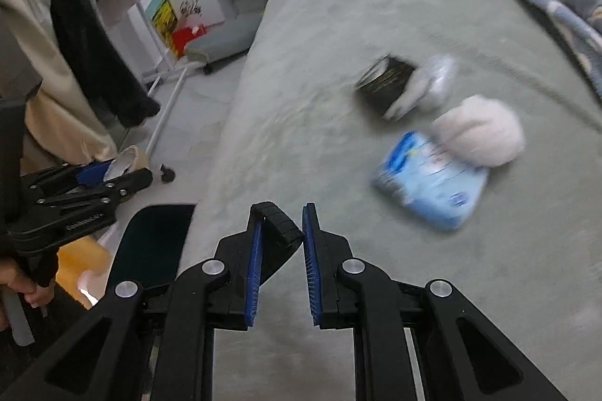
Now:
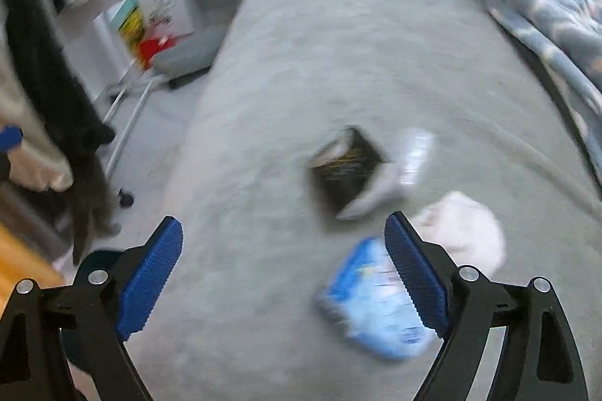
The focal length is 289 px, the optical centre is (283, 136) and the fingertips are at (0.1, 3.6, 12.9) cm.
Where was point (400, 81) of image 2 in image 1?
[423, 32]
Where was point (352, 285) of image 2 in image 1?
[402, 164]
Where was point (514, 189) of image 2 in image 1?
[526, 106]
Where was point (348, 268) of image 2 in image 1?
[397, 153]
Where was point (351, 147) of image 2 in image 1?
[388, 68]
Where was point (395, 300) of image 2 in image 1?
[439, 176]
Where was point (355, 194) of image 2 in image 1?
[395, 97]
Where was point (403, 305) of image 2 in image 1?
[446, 179]
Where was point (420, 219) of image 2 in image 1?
[449, 115]
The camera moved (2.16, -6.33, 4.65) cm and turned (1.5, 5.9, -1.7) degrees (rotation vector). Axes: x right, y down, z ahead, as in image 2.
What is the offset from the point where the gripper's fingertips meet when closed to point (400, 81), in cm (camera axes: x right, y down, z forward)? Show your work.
Match in image 1: (423, 32)
Lens distortion: too large to triangulate
Estimated depth ≈ 32.1 cm
Right of the camera ≈ 14.1 cm
Down from the camera ≈ -6.6 cm
From the fingertips = (right, down, depth) - fingertips = (14.1, -6.6, 32.1) - (0.1, 3.6, 12.9) = (14.0, -10.2, 19.2) cm
Between the fingers? no
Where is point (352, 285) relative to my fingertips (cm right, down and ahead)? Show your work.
Match in image 1: (402, 164)
Lens distortion: too large to triangulate
Estimated depth ≈ 15.2 cm
Right of the camera ≈ 4.1 cm
Down from the camera ≈ 8.9 cm
From the fingertips = (right, down, depth) - fingertips = (4.1, 8.9, 15.2) - (0.1, 3.6, 12.9) = (4.0, 5.3, 2.3) cm
Between the fingers? no
